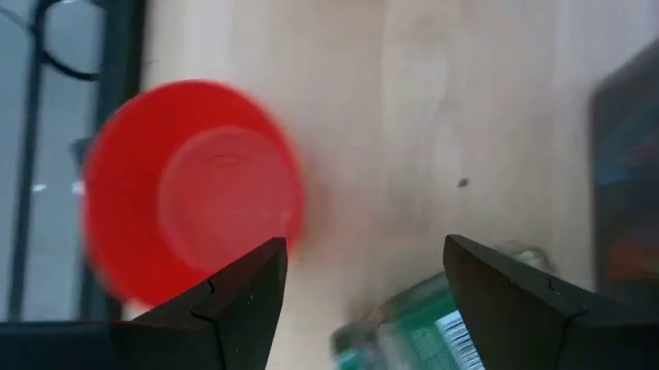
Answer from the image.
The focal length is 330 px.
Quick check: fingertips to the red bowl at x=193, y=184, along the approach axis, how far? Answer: The axial distance from the jaws to the red bowl at x=193, y=184 is 10.1 cm.
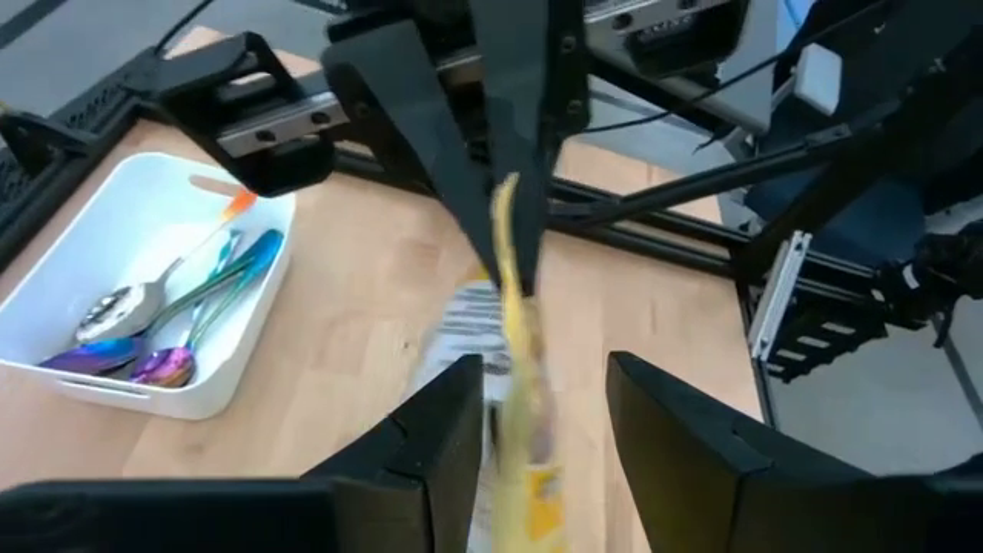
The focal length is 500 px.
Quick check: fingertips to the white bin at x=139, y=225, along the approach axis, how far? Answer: The axial distance from the jaws to the white bin at x=139, y=225 is 31.4 cm.
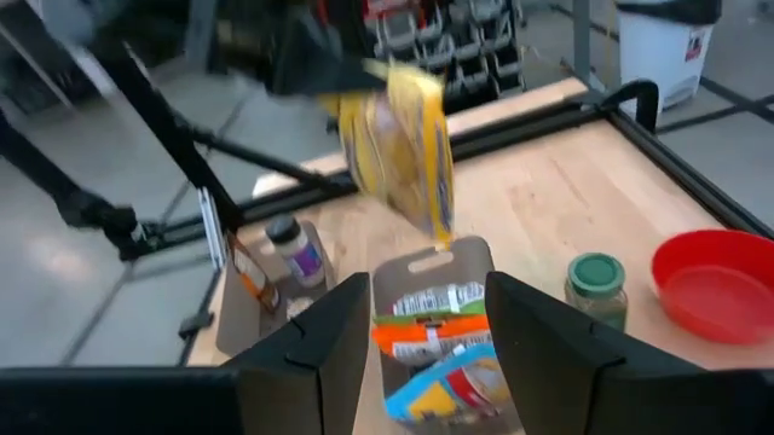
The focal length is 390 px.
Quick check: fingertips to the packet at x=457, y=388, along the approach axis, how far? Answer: The axial distance from the jaws to the packet at x=457, y=388 is 14.8 cm.
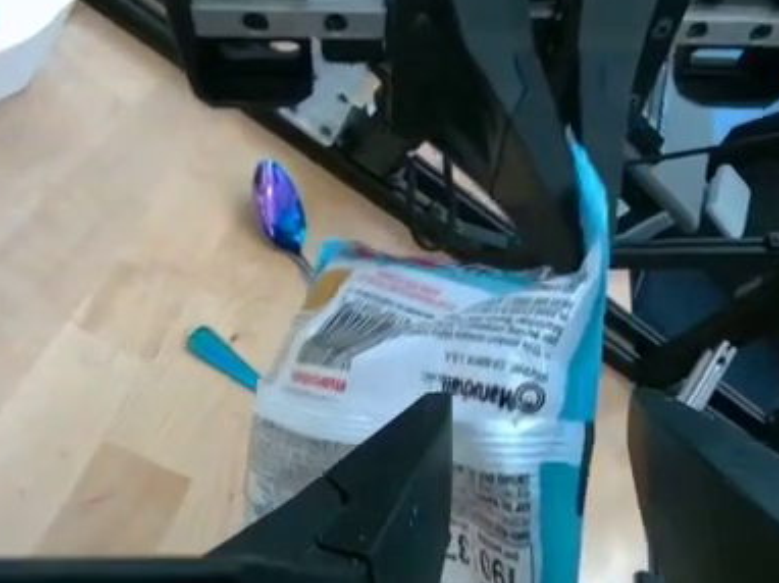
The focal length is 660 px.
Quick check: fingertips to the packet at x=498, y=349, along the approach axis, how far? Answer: The axial distance from the jaws to the packet at x=498, y=349 is 1.6 cm.
